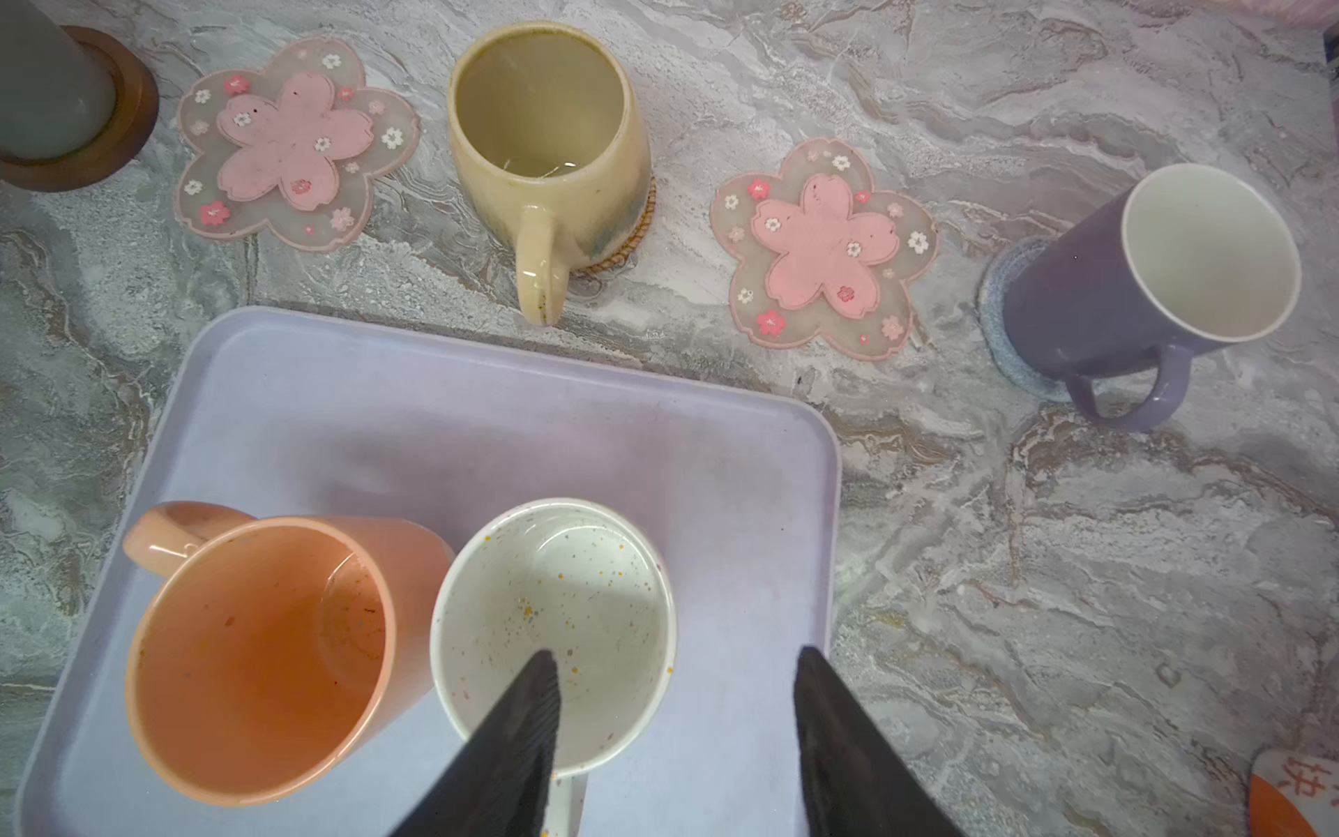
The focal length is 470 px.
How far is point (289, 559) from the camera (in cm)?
20.9
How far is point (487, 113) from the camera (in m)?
0.237
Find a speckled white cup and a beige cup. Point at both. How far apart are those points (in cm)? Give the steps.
Speckled white cup: pixel (555, 579), depth ≈ 25.7 cm
Beige cup: pixel (551, 149), depth ≈ 27.5 cm
Difference in the image plane ≈ 22.9 cm
Depth difference = 27.5 - 25.7 = 1.8 cm
Distance = sqrt(difference in the image plane^2 + depth difference^2) = sqrt(22.9^2 + 1.8^2) = 23.0 cm
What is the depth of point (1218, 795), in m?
0.259
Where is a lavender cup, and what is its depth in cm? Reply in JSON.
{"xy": [1169, 280], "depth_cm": 27.2}
